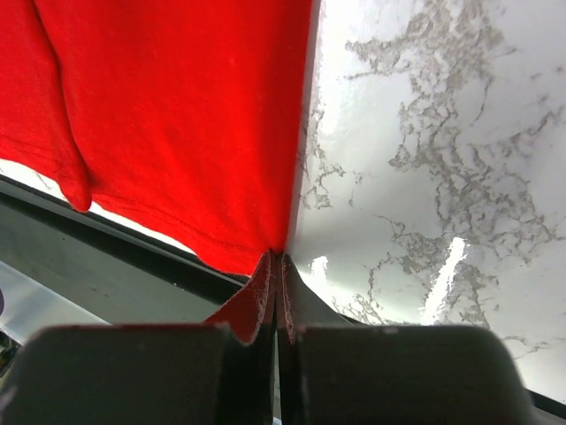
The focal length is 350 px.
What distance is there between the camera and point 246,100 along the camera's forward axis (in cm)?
10.9

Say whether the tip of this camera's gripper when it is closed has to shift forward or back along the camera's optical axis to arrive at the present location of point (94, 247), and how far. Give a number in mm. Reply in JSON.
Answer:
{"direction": "forward", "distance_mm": 99}

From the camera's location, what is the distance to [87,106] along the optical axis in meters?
0.145

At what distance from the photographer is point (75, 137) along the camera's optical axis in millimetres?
161

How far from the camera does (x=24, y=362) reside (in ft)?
0.105

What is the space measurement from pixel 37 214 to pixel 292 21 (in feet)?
0.888

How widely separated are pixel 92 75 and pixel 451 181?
13.6 cm

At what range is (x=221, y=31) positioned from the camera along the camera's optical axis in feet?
0.327

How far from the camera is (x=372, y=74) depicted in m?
0.090

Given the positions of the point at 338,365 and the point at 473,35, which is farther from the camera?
the point at 473,35

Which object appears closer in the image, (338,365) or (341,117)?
(338,365)

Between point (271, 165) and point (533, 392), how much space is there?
5.13 inches

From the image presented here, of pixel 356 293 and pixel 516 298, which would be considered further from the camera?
pixel 356 293

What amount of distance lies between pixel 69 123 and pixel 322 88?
126 millimetres

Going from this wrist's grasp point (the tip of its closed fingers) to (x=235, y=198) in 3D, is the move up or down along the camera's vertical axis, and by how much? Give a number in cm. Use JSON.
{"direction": "up", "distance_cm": 2.7}

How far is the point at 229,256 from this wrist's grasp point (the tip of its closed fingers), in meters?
0.025

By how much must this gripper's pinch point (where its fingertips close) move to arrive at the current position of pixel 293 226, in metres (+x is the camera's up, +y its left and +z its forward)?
(0.016, -0.007, -0.010)

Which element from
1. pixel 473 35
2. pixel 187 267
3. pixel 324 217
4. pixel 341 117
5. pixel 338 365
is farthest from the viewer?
pixel 187 267

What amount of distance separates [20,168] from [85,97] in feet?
0.434

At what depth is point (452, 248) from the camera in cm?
11.0

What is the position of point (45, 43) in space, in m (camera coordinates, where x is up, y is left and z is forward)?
(0.069, 0.095, 0.138)

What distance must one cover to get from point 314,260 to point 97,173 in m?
0.114

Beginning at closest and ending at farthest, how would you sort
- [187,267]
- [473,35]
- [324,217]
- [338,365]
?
[338,365] < [473,35] < [324,217] < [187,267]

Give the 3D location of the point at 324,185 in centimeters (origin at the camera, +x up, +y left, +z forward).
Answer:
(1.0, -1.5, 11.9)

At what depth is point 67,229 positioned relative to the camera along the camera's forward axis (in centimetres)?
25.7

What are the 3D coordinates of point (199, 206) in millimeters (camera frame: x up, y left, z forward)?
(3, 35, 149)

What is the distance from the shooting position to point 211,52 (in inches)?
4.16
